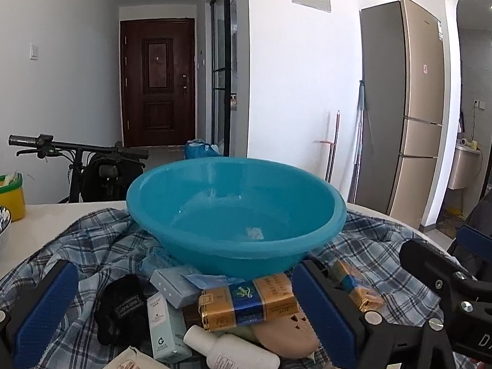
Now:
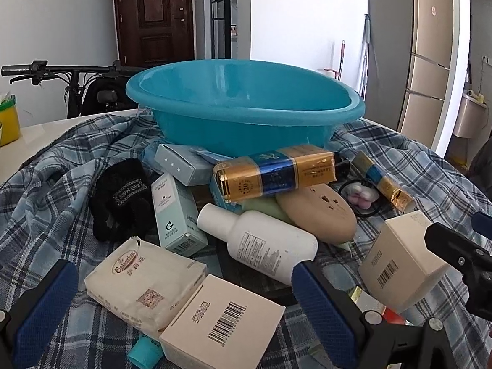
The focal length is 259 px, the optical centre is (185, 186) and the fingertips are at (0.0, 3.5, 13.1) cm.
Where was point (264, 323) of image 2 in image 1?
out of view
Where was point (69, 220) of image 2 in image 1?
[78, 329]
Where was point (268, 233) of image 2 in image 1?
[238, 355]
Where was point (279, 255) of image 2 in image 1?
out of view
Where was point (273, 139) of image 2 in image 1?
[253, 268]
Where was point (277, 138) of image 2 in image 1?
[256, 267]
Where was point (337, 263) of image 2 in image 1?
[302, 368]
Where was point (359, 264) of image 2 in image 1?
[322, 366]
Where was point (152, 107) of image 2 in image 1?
[149, 231]
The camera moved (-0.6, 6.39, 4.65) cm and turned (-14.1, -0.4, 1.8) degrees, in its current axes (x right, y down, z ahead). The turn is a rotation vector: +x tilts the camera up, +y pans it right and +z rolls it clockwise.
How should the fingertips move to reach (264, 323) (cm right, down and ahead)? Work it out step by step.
Match in image 1: out of view, so can't triangulate
Estimated depth ≈ 12.1 cm
Right of the camera ≈ 4.3 cm
Down from the camera ≈ 7.4 cm
Offset = (right, down, depth) − fingertips = (4.3, 7.4, 12.1) − (0.0, 3.5, 13.1) = (4.3, 3.9, -1.0) cm
Between the fingers? no
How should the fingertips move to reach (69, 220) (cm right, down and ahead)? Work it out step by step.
Match in image 1: (78, 329)
Lens distortion: too large to triangulate
Estimated depth ≈ 20.5 cm
Right of the camera ≈ -10.0 cm
Down from the camera ≈ 2.9 cm
Offset = (right, down, depth) − fingertips = (-10.0, 2.9, 20.5) − (0.0, 3.5, 13.1) = (-10.0, -0.6, 7.4) cm
Between the fingers? no
